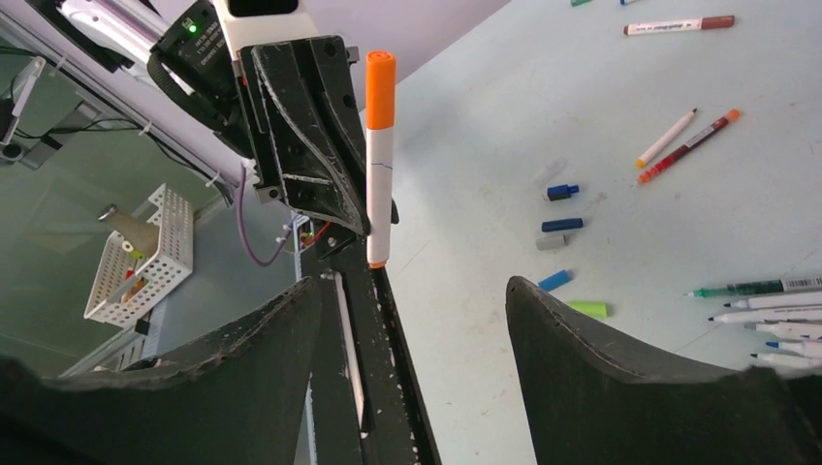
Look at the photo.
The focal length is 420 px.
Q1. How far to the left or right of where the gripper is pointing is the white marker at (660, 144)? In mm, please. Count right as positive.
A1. 260

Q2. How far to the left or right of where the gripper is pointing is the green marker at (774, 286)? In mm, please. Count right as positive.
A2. 278

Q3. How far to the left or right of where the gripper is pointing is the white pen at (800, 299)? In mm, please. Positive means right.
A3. 285

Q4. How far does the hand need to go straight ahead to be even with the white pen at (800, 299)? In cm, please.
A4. 7.4

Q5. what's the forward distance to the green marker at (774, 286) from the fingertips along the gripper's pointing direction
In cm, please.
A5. 8.8

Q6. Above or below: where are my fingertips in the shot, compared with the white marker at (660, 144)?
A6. below

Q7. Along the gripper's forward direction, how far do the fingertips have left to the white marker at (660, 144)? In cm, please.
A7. 26.7

